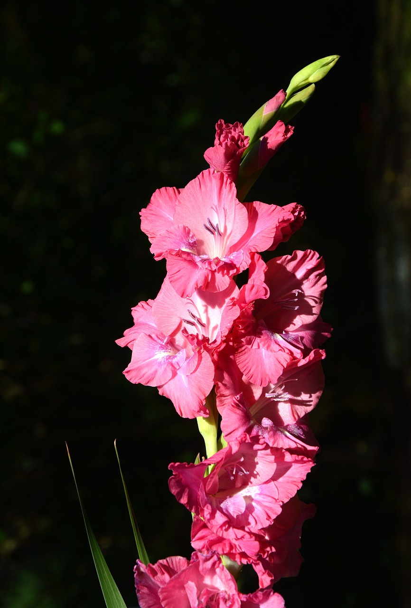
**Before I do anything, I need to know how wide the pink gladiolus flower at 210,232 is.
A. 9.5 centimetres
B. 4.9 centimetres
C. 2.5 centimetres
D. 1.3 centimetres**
A

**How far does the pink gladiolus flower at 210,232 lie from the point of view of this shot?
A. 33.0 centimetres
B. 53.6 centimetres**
B

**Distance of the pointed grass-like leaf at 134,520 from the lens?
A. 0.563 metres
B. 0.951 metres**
A

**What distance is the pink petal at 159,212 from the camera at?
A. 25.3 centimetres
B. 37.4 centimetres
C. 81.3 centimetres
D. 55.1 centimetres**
D

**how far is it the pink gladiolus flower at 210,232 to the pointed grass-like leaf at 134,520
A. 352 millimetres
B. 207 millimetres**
B

